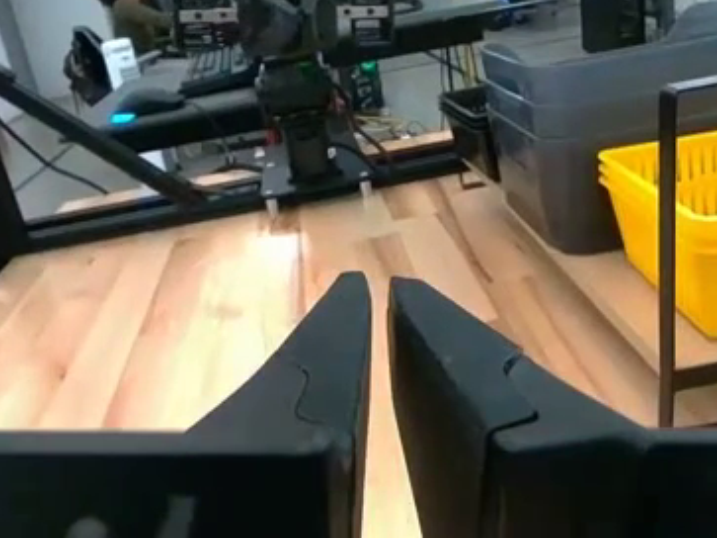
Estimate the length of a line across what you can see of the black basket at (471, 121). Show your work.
Physical size ≈ 7.9 cm
Edges: (460, 89), (475, 169)
Apparent size = √((475 − 460)² + (169 − 89)²) = 81 px
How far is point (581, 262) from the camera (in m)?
0.413
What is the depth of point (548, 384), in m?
0.068
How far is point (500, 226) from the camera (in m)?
0.587
